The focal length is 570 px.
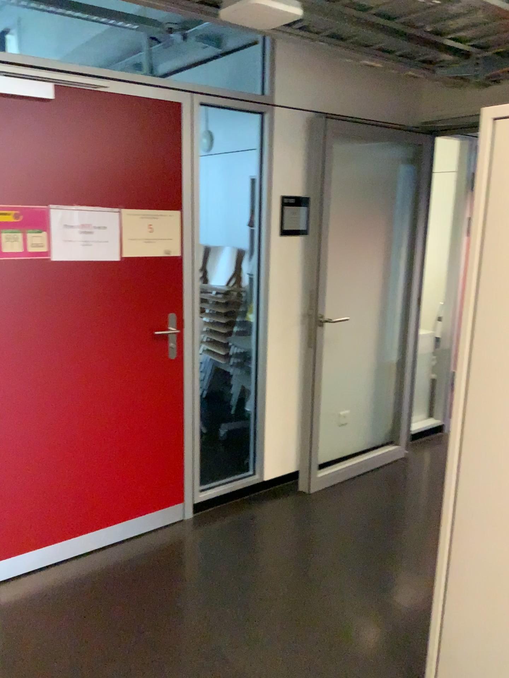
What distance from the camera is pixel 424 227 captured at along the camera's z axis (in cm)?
359

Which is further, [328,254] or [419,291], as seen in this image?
[419,291]

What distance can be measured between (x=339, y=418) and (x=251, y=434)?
2.01 feet

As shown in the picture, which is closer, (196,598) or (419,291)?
(196,598)

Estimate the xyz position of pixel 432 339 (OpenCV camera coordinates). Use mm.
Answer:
(1280, 54, 4051)

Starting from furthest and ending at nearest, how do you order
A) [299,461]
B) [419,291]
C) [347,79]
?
1. [419,291]
2. [299,461]
3. [347,79]

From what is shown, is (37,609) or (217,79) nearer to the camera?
(37,609)

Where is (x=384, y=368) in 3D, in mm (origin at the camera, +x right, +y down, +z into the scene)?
(866, 242, 3742)

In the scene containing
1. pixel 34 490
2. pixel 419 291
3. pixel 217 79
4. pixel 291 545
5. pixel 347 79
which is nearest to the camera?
pixel 34 490

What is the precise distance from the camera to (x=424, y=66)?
2.72 meters

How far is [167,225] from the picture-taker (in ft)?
8.67

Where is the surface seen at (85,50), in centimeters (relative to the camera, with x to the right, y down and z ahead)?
(-139, -232, 465)

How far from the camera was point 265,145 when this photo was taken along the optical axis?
114 inches

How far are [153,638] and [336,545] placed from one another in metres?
1.02

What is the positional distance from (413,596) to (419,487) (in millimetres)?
1077

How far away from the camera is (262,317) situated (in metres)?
3.05

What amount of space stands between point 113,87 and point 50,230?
0.65m

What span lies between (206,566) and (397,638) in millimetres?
886

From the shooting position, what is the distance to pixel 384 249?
3.53 meters

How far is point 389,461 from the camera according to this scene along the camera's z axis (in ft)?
12.3

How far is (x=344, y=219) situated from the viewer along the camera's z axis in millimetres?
3281

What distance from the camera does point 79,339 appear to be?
2.49m

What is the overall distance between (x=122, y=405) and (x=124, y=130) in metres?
1.24
